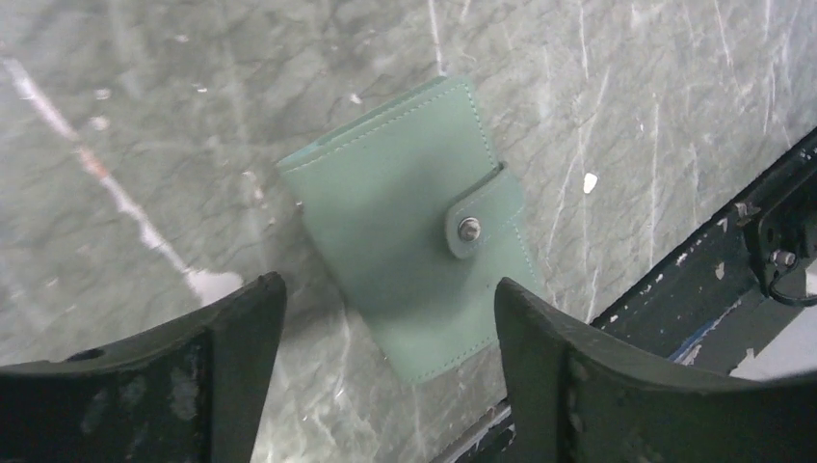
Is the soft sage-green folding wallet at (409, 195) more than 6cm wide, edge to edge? yes
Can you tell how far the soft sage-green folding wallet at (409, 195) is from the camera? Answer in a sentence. In camera coordinates, the soft sage-green folding wallet at (409, 195) has a depth of 15.4cm.
